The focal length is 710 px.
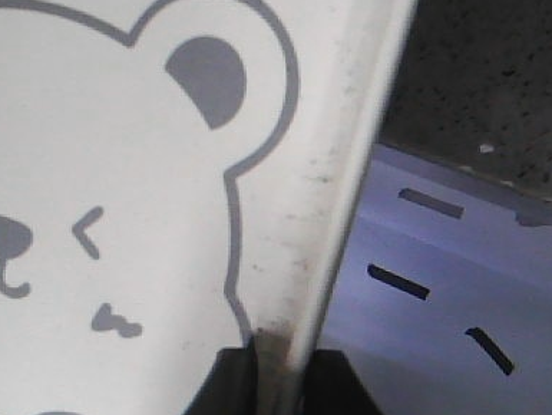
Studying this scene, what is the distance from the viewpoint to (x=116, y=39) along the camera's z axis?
0.145m

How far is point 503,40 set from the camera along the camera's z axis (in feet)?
0.686

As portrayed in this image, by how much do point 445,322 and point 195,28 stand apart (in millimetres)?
858

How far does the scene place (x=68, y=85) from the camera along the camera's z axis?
149 millimetres

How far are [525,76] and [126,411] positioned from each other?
0.144m

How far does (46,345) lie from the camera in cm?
15.0

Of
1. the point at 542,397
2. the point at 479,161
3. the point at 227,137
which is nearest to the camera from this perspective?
the point at 227,137

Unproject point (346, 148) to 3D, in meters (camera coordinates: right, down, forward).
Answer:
(0.013, -0.011, 0.132)

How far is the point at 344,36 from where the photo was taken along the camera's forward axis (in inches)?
5.20

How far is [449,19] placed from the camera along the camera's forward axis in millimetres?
214

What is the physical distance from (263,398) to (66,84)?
85mm

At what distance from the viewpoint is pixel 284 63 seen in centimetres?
13.6

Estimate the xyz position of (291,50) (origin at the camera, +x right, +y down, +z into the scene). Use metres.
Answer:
(0.003, -0.030, 0.135)

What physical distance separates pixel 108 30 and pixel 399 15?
6.2 cm

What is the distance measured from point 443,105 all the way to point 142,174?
106mm

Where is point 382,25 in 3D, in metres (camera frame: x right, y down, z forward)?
(0.019, -0.033, 0.128)

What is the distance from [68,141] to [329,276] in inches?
2.60

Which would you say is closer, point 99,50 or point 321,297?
point 321,297

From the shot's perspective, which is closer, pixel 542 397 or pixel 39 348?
pixel 39 348

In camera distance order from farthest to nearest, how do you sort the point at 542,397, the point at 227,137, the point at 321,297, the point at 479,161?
the point at 542,397
the point at 479,161
the point at 227,137
the point at 321,297

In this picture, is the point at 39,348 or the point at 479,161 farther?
the point at 479,161

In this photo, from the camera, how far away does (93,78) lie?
0.147 meters

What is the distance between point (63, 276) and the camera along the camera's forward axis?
5.85 inches
